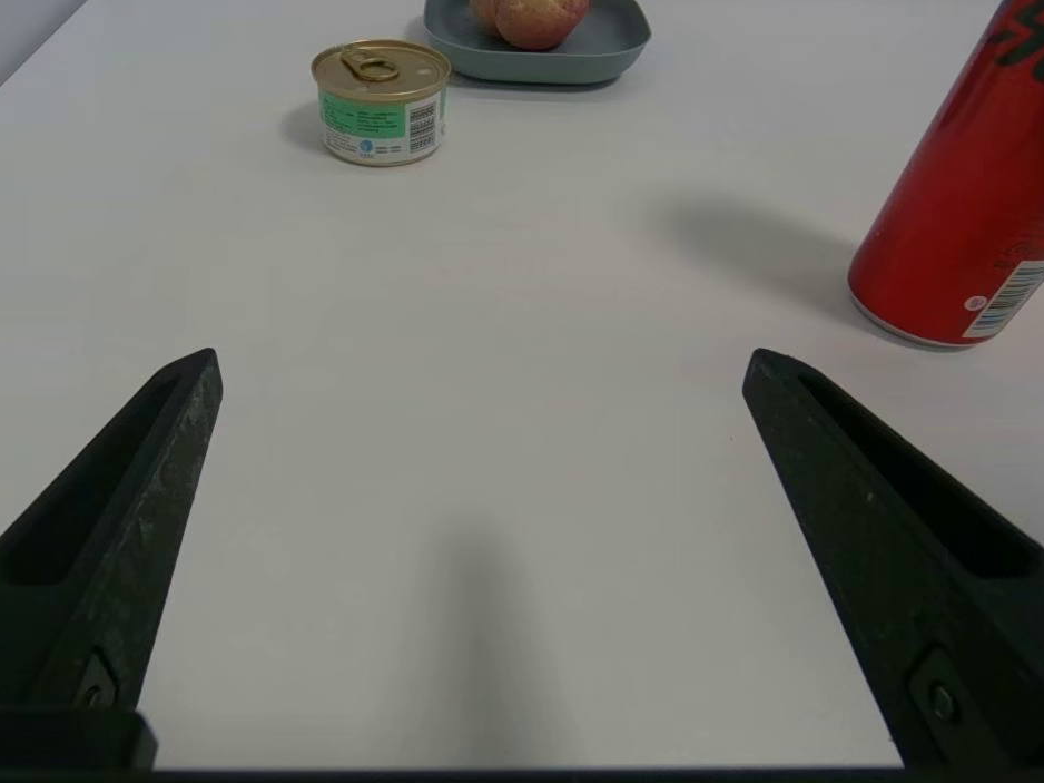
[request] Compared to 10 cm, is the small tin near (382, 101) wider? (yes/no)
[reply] no
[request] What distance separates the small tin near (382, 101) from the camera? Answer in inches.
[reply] Roughly 12.7 in.
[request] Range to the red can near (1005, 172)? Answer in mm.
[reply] The depth is 220 mm.
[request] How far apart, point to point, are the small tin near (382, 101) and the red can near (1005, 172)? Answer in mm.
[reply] Around 232 mm.
